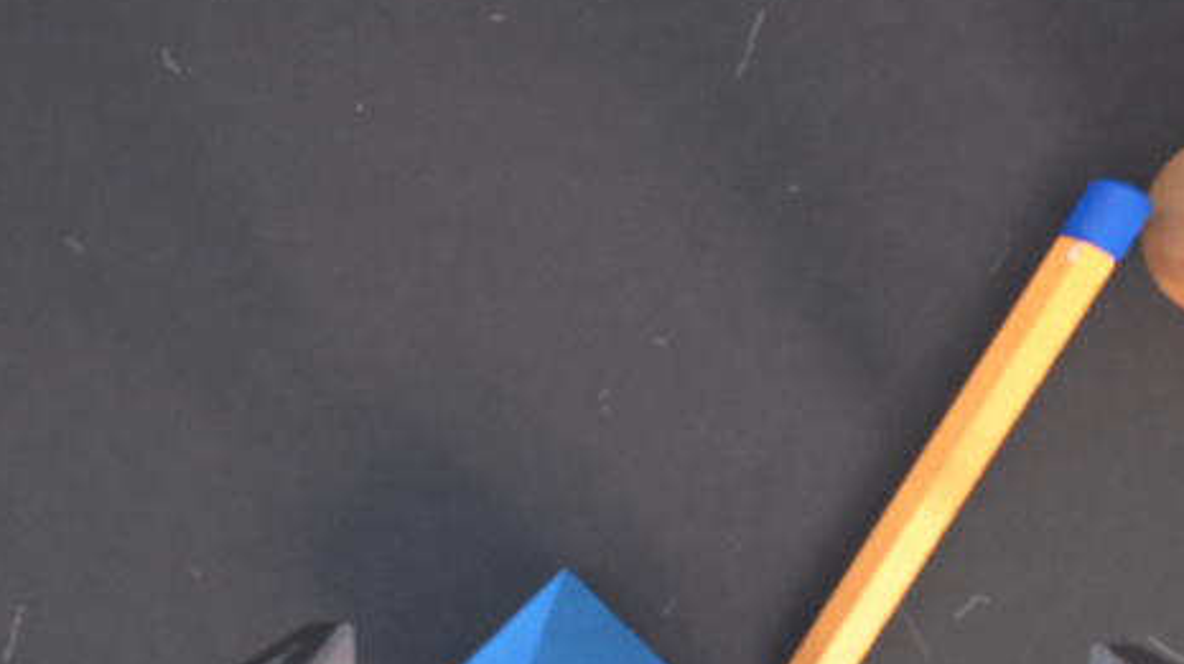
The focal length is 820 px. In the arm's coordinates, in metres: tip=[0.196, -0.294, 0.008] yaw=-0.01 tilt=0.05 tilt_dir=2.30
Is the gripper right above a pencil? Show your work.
Pencil: at (961, 449)
Spot straight below the gripper: (709, 565)
Gap right in the image ≈ 0.040 m
Gap up in the image ≈ 0.025 m
Image right, in the arm's axes = (cos(yaw), sin(yaw)) = (cos(-0.01), sin(-0.01)) = (1.000, -0.010)
Image up, in the arm's axes = (-sin(yaw), cos(yaw)) = (0.010, 1.000)
Move = gap right × image right + gap up × image up = 0.040 × (1.000, -0.010) + 0.025 × (0.010, 1.000) = (0.040, 0.025) m
New position = tip + move = (0.196, -0.294) + (0.040, 0.025) = (0.236, -0.269) m
Length of the move = √(0.040² + 0.025²) = 0.047 m
Lined up (within 0.02 m)? 0.047 ≥ 0.02, so no
